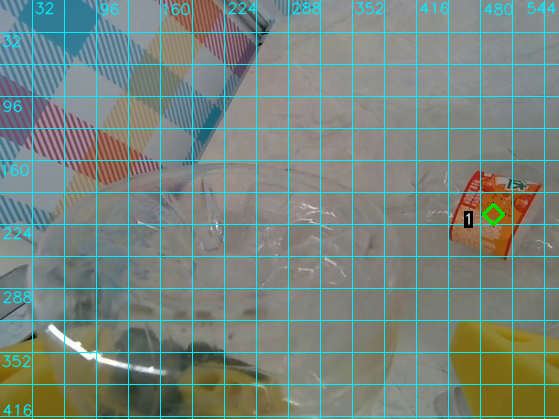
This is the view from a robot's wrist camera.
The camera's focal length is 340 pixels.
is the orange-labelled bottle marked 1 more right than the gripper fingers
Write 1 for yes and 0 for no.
1
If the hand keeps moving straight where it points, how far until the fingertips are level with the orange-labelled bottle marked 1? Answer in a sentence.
Measured along the approach axis, the fingertips are short of the orange-labelled bottle marked 1 by 145 mm.
